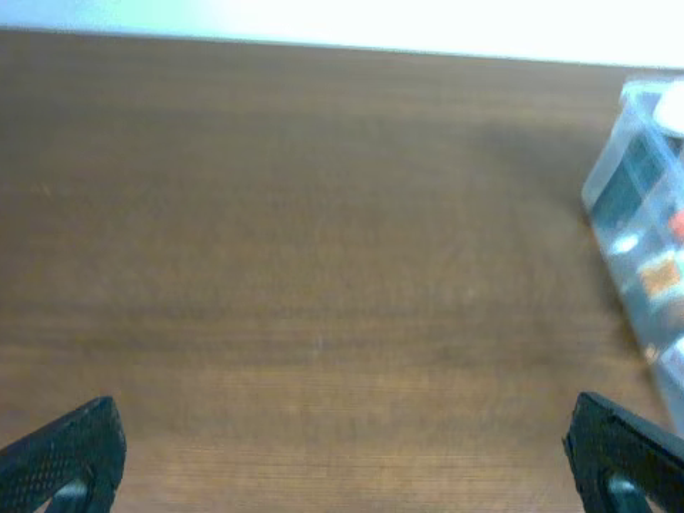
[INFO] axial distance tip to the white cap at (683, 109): 25 centimeters.
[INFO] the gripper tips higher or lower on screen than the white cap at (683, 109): Lower.
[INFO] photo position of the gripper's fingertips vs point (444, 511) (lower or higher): Higher.
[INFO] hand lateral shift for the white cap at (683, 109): Right by 23 centimeters.
